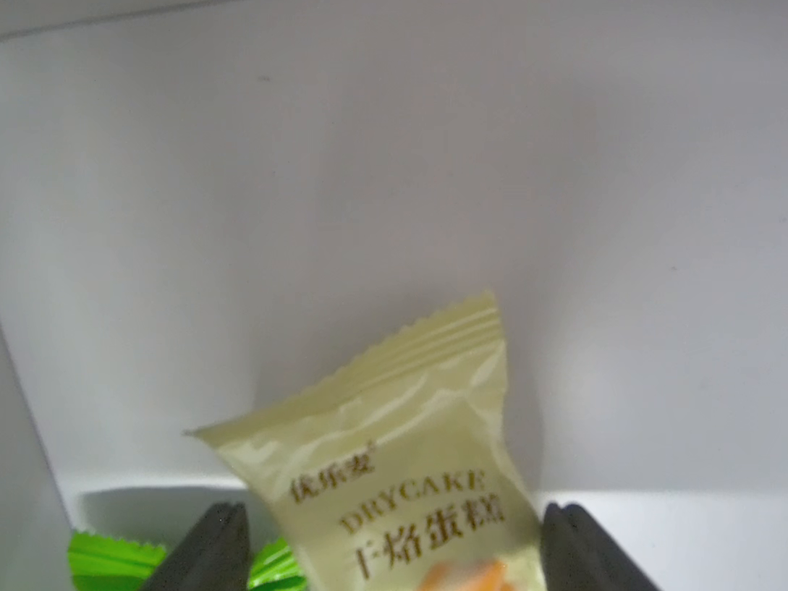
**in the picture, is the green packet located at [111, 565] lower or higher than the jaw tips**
Lower.

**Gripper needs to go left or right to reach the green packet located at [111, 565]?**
Left.

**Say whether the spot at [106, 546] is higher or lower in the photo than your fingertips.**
Lower.

